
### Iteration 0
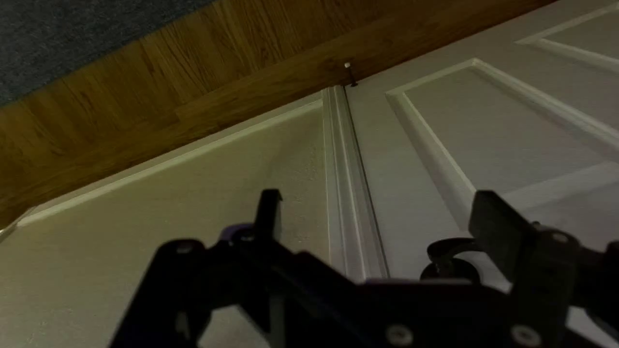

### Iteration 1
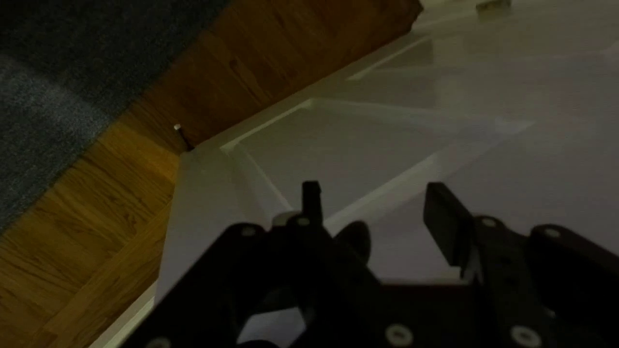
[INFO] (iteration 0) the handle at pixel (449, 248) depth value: 0.378 m
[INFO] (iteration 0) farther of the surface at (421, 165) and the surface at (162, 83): The surface at (162, 83)
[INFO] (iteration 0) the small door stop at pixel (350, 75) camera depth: 1.161 m
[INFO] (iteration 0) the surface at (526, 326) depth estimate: 0.071 m
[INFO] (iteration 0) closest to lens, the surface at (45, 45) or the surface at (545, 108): The surface at (545, 108)
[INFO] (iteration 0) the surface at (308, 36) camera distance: 1.144 m
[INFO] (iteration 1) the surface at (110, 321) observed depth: 1.070 m
